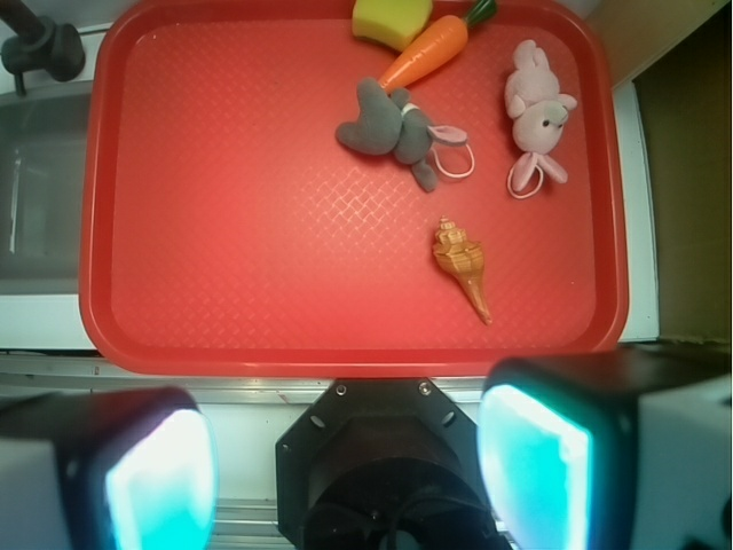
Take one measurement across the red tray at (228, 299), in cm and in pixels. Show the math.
Physical size ~ 41.2 cm
Edges: (85, 188), (620, 188)
Size in the image = 620 - 85 = 535 px
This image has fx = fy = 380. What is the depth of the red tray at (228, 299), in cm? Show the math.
Distance = focal length * physical size / size in the image = 380 * 41.2 / 535 = 29.3 cm
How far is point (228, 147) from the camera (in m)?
0.291
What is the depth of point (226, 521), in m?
0.276
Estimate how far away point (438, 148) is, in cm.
29.2
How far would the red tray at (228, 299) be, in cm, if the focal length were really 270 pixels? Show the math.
Distance = focal length * physical size / size in the image = 270 * 41.2 / 535 = 20.8 cm
